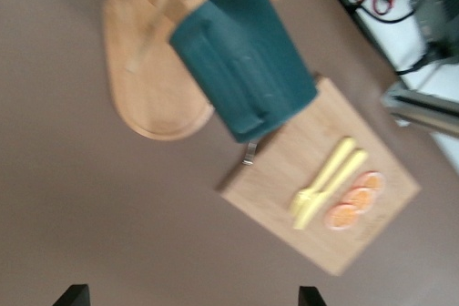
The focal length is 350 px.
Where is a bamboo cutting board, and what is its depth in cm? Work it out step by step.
Position in the image: (262, 188)
Edges: (275, 235), (372, 131)
Apparent span = sqrt((372 - 275)^2 + (235 - 131)^2) = 142 px
Physical span ≈ 24.1 cm
Distance = focal length * physical span / apparent span = 350 * 24.1 / 142 = 59.4 cm
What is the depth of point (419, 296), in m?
0.850
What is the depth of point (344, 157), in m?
0.590
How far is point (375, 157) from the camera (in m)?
0.616
